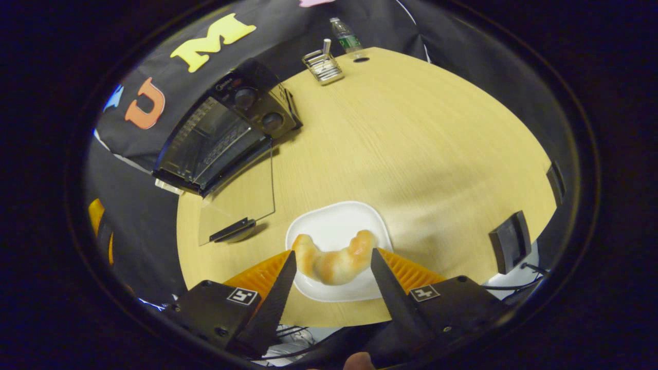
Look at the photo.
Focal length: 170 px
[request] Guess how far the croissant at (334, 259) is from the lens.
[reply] 17.3 cm
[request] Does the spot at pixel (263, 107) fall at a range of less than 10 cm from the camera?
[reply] no
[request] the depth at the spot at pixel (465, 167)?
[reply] 16.3 cm
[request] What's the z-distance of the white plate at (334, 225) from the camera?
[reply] 20.7 cm
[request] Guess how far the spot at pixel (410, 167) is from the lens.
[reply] 19.9 cm
